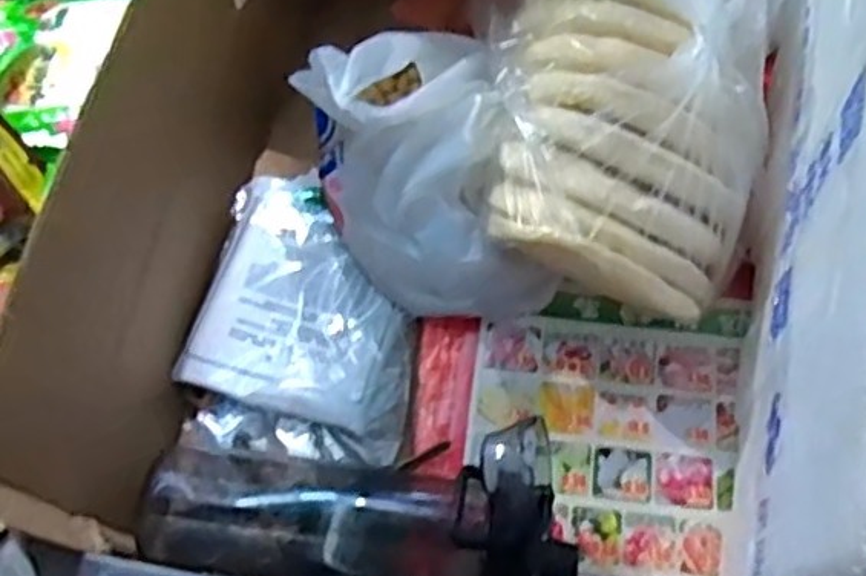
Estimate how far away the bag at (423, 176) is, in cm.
62.7
